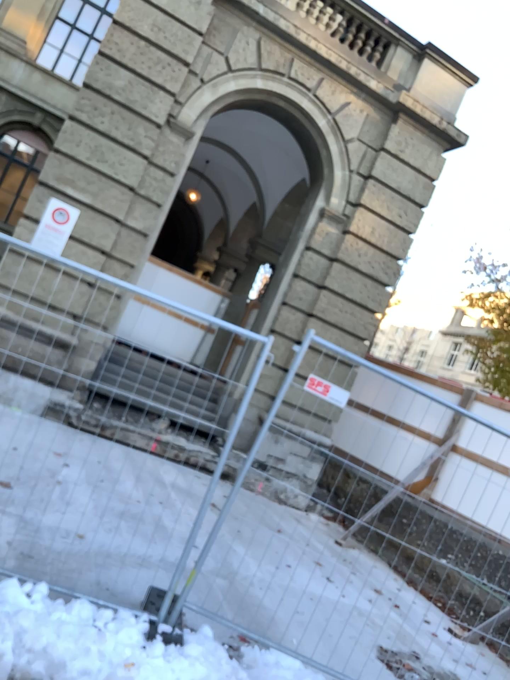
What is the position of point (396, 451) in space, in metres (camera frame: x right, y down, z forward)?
(0.88, 0.74, 3.55)

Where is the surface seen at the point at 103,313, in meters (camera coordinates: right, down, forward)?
(-0.88, -0.11, 3.35)

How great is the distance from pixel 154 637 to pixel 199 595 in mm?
948

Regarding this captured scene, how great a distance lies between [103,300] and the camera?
334 centimetres

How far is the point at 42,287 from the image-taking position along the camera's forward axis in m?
3.30

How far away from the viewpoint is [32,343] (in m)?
3.31

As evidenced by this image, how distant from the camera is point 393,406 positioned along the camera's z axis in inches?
140

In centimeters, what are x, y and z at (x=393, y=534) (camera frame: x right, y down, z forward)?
(85, 124, 353)

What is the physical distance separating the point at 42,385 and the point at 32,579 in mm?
1413

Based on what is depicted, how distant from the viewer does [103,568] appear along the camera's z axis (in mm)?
4137

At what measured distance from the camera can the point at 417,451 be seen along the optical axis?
11.6 ft

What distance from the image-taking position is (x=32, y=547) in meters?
4.01

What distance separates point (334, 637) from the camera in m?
3.99

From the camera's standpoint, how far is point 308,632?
13.7 feet
